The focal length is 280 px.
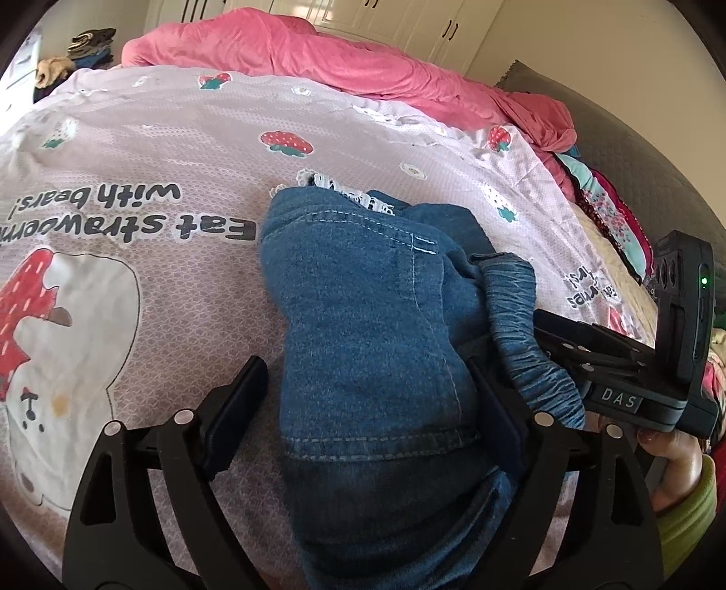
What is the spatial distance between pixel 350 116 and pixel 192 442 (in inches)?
17.70

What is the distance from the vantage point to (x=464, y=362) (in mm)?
96

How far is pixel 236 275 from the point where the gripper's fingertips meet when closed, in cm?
8.1

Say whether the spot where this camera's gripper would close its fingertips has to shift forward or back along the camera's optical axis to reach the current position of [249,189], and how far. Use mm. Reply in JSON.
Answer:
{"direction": "forward", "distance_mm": 57}

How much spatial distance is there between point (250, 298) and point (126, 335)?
6.9 centimetres

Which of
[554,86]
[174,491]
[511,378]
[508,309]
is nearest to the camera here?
[174,491]

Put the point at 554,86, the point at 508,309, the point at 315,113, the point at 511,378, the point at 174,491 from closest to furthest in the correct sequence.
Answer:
the point at 174,491 < the point at 511,378 < the point at 508,309 < the point at 315,113 < the point at 554,86

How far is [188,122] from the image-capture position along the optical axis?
21.8 cm

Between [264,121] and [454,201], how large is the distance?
0.245m

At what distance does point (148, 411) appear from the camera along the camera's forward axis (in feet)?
0.263

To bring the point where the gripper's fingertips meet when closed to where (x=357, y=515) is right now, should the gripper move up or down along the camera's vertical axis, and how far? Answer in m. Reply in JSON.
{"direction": "down", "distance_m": 0.023}

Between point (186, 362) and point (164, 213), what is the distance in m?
0.106

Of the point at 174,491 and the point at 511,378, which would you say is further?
the point at 511,378

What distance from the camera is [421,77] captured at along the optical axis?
586mm

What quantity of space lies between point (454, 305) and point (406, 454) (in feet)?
0.226

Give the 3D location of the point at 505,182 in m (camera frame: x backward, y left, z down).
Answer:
(-0.431, -0.255, -0.191)

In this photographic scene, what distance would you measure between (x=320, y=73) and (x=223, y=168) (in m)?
0.508

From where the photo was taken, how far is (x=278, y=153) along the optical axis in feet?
0.767

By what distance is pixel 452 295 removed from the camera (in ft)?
0.387

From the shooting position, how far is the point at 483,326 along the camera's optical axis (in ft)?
0.378

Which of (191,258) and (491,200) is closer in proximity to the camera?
(191,258)

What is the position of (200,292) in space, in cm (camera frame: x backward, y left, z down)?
(-12.6, 8.3, 0.2)

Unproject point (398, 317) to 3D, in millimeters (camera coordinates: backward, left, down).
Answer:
(-94, -12, 10)

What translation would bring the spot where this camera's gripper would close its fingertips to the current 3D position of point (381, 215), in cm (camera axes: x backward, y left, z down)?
(-0.1, -0.9, -7.0)

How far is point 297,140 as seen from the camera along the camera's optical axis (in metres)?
0.268

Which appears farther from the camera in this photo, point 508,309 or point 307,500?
point 508,309

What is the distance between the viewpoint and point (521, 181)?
47.0cm
